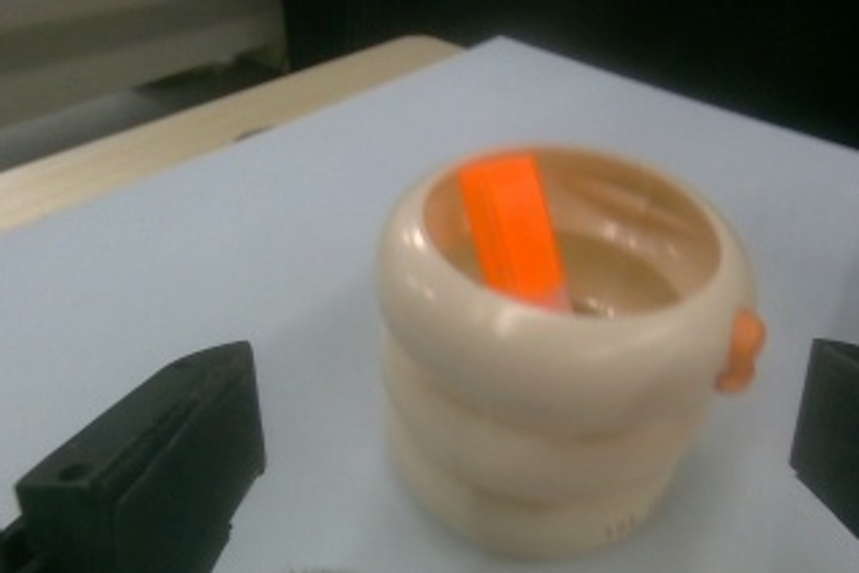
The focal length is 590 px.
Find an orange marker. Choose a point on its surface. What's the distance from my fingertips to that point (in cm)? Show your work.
Where the fingertips would meet: pixel (519, 367), depth ≈ 11.4 cm
Orange marker: pixel (514, 225), depth ≈ 16.9 cm
Forward = object depth − fingertip depth = 16.9 − 11.4 = 5.5 cm
Right of the fingertips ≈ 0.3 cm
Down from the fingertips ≈ -3.7 cm
Straight-line distance = √(forward² + right² + down²) = √(5.5² + 0.3² + (-3.7)²) = 6.6 cm
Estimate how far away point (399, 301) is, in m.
0.144
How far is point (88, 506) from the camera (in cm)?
5.8
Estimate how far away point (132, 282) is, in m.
0.270
